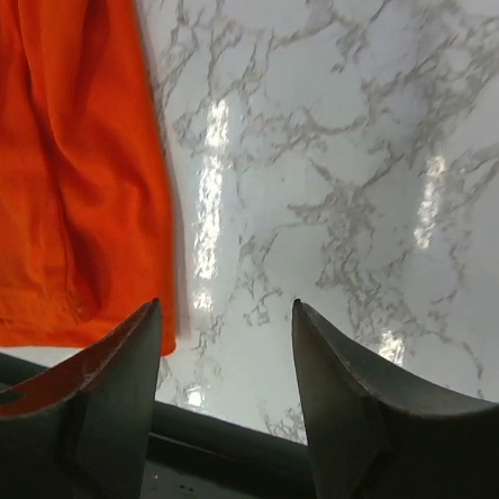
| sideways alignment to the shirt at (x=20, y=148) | 0.093 m to the left |
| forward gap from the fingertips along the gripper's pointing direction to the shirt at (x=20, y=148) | 0.082 m |
